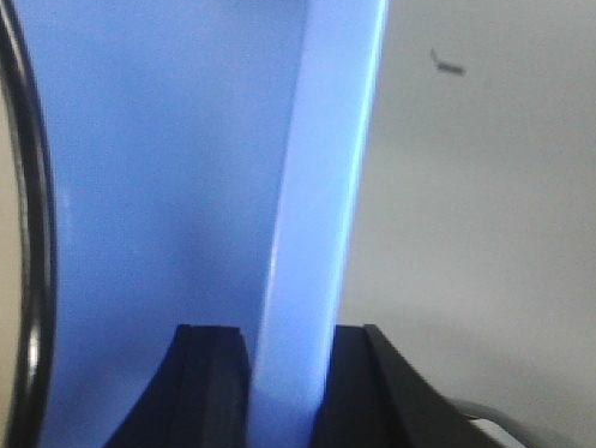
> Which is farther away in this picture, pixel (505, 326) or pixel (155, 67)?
pixel (505, 326)
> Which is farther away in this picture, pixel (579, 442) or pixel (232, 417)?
pixel (579, 442)
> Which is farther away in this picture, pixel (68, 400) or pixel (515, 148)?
pixel (515, 148)
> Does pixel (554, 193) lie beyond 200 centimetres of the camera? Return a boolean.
false
